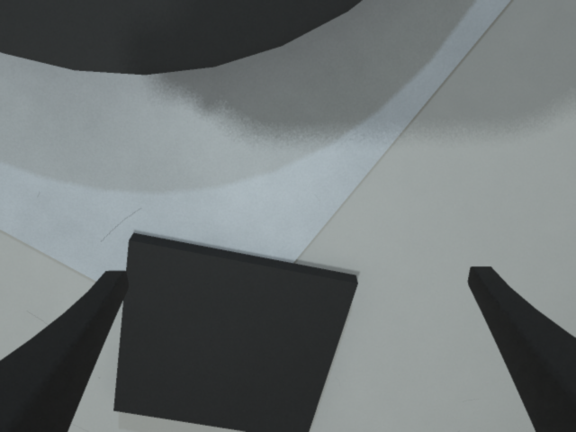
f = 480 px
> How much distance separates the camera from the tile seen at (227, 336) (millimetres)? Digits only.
208
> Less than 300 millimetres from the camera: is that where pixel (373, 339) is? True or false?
True
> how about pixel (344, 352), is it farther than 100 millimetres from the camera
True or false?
True
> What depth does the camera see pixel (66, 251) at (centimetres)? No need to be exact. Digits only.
20
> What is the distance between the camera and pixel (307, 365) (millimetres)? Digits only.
214
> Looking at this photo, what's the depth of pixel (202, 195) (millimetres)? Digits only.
187
